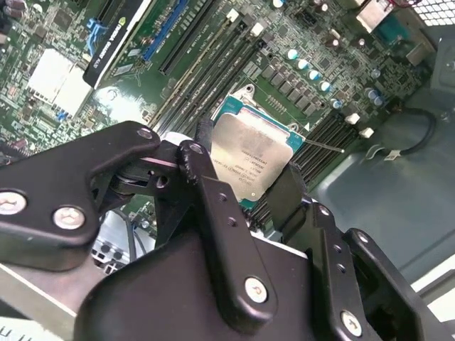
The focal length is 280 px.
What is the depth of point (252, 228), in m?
0.30
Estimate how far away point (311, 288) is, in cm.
8.1
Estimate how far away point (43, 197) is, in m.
0.06
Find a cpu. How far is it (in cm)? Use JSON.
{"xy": [252, 158], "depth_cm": 14.3}
